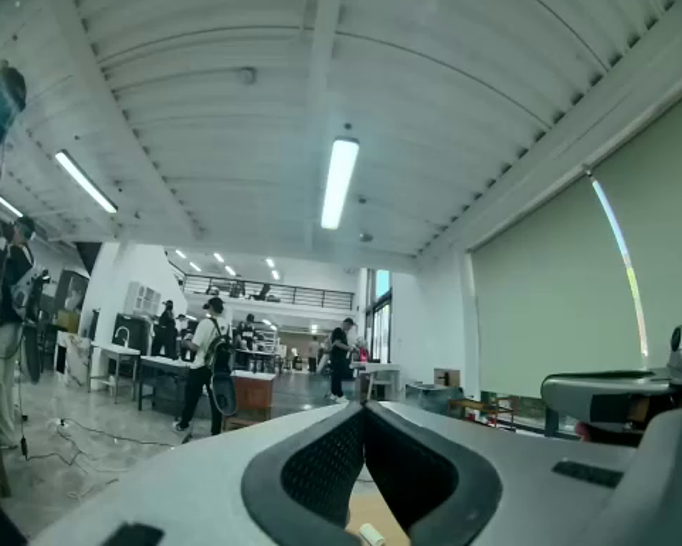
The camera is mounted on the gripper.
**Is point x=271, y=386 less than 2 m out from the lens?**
no

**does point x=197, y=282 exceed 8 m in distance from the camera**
no

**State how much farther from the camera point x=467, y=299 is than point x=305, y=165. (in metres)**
0.35 m

